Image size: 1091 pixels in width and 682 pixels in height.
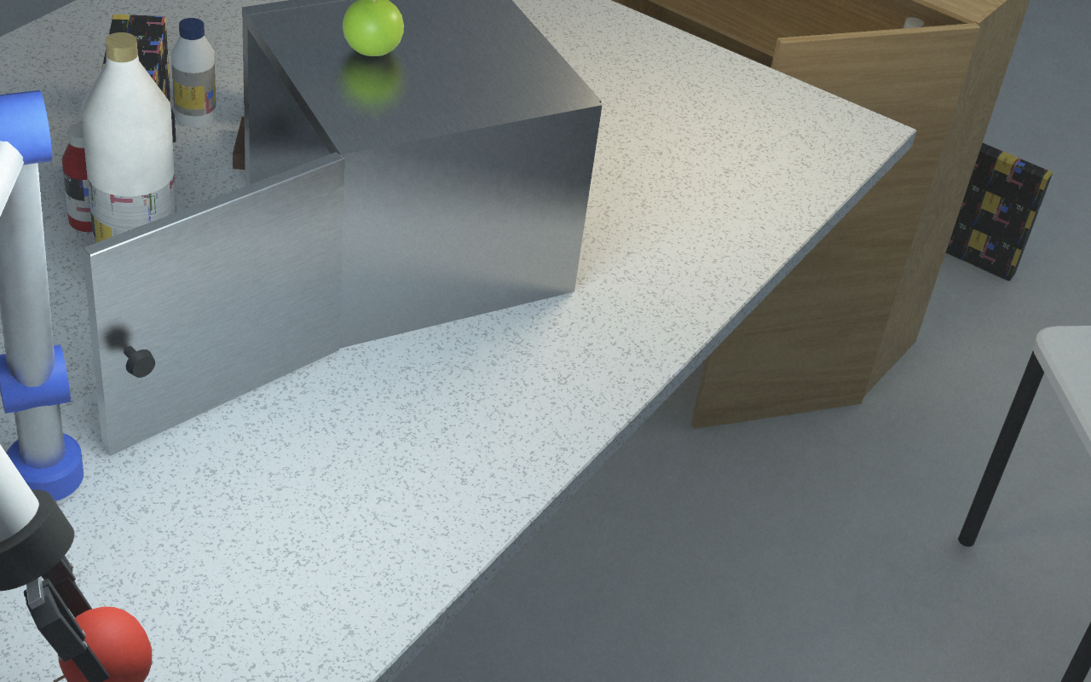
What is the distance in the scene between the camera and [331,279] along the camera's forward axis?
167.6 cm

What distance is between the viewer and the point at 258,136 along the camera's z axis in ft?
6.163

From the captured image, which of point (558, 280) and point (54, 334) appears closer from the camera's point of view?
point (54, 334)

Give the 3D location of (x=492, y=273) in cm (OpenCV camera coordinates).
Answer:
(-5.8, -7.4, 179.1)

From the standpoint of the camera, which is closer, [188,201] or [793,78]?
[188,201]

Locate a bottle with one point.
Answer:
(193,75)

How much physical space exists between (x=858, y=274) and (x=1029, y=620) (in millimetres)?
633

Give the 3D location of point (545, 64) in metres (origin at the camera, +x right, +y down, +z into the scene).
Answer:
(0.000, -0.297, 1.757)

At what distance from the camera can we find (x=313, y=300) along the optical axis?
1.676 meters

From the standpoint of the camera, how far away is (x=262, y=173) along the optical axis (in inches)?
75.37

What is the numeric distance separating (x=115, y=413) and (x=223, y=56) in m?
0.745

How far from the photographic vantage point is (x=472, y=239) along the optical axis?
174.5cm

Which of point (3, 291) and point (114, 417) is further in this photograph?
point (114, 417)

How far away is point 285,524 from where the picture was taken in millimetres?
1561

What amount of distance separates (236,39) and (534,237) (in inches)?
25.60

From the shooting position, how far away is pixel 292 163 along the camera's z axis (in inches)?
75.78

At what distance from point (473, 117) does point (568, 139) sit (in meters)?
0.112

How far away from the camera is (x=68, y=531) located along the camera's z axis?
1.223 metres
